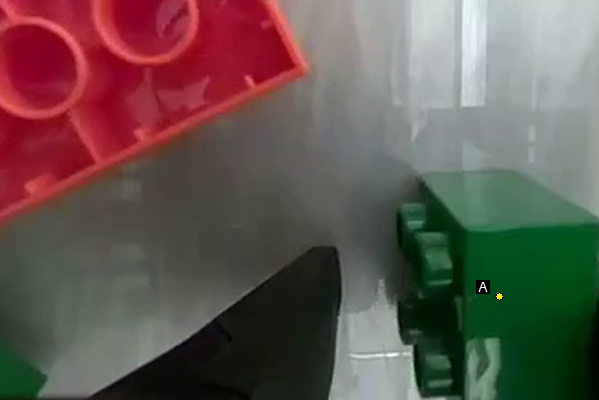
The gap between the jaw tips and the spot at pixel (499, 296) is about 3.2 centimetres.
